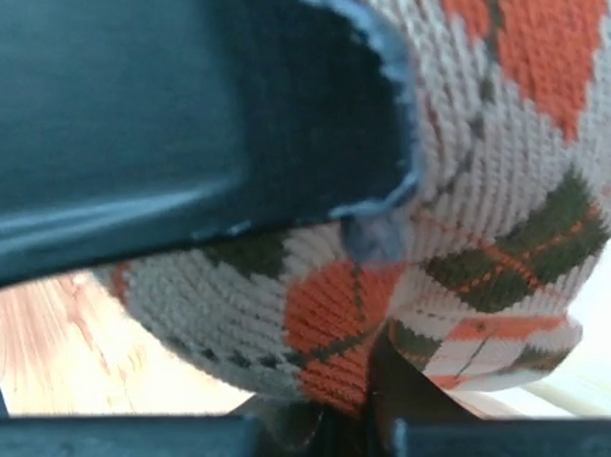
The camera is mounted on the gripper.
distance the point at column 518, row 170 to the point at column 482, row 242 (mm):
12
closer to viewer the point at column 590, row 383 vs the point at column 518, row 170:
point at column 518, row 170
the point at column 57, row 378 depth (mm):
460
the point at column 404, row 390 depth from viewpoint (mm):
89
